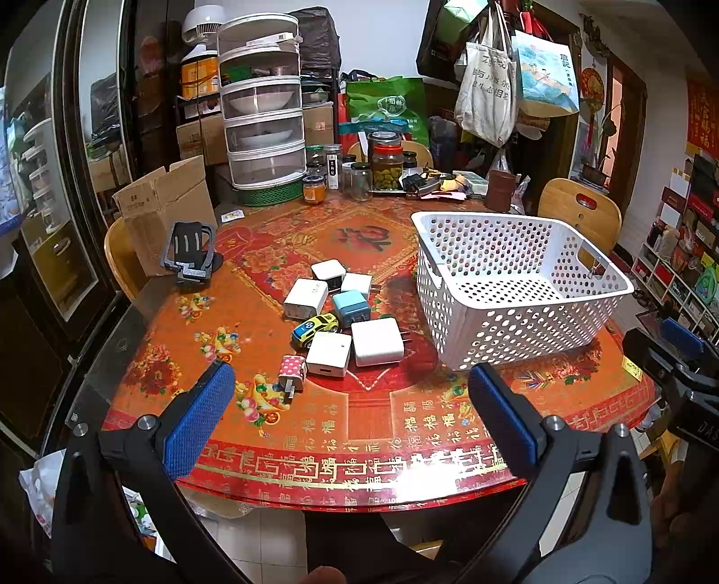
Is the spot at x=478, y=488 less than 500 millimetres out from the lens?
yes
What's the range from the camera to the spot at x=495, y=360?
It's about 287 millimetres away.
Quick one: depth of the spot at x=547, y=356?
Roughly 313 millimetres.
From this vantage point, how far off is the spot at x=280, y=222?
Around 669 millimetres.
